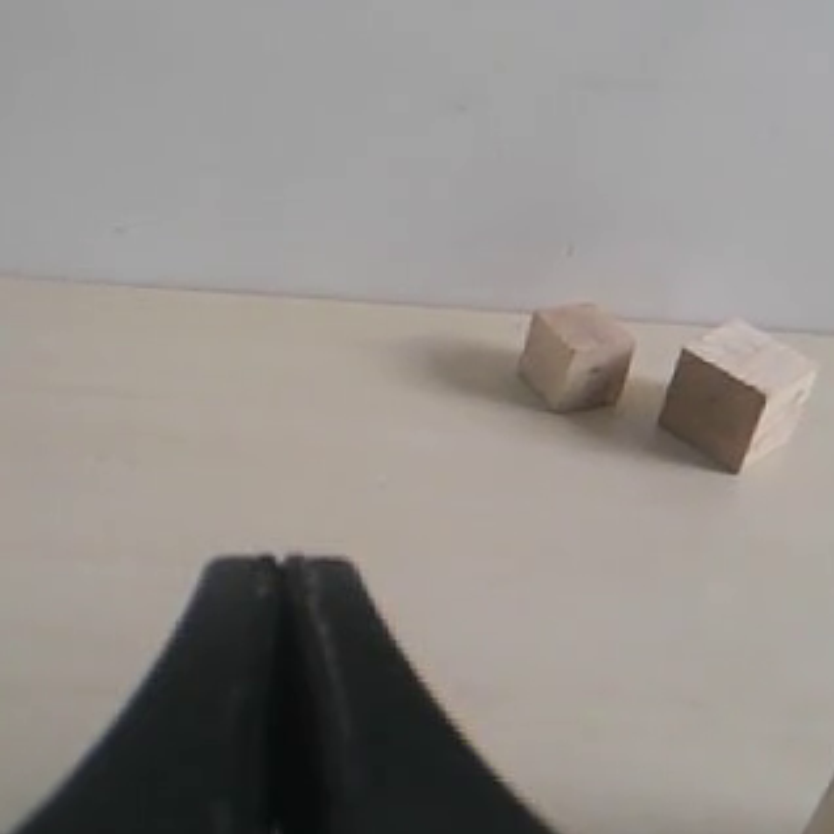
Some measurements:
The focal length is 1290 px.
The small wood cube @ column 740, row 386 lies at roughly 63 centimeters from the camera.
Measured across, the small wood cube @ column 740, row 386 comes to 7 centimeters.
